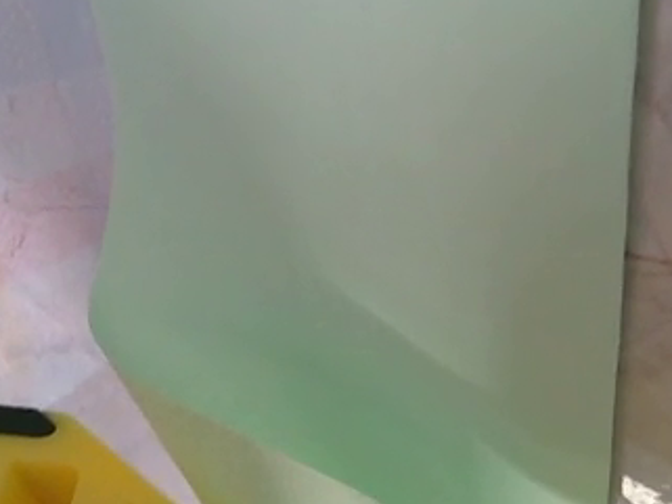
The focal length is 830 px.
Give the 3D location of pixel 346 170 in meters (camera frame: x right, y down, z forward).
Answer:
(0.001, -0.010, 0.105)

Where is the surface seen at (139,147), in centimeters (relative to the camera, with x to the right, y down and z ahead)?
(-3.3, -1.8, 14.2)

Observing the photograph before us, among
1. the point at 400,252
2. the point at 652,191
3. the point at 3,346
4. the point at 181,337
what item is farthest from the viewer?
the point at 3,346

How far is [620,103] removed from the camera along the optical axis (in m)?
0.073

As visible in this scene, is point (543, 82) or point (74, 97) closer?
point (543, 82)

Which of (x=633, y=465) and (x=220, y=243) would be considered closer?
(x=633, y=465)

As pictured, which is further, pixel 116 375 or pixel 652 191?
pixel 116 375

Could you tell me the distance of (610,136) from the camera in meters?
0.075

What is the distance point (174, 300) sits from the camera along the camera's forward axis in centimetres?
15.6

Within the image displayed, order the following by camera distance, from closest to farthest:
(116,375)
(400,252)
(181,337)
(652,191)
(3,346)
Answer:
(652,191), (400,252), (181,337), (116,375), (3,346)

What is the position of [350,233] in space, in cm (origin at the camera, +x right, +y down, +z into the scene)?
(0.2, -0.3, 11.0)

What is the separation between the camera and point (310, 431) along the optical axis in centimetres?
13.9

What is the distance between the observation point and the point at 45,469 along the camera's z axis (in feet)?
0.401

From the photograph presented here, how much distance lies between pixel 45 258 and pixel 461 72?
0.142 m

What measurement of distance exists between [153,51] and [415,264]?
0.180 ft

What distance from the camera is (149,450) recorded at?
203 mm

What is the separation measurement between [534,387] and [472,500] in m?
0.026

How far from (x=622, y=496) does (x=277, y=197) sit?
61 mm

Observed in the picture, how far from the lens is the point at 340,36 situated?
9.6 cm

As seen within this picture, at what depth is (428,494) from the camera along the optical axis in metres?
0.121

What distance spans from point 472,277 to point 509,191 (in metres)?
0.014

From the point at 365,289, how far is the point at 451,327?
0.015 meters

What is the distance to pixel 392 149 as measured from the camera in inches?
3.83
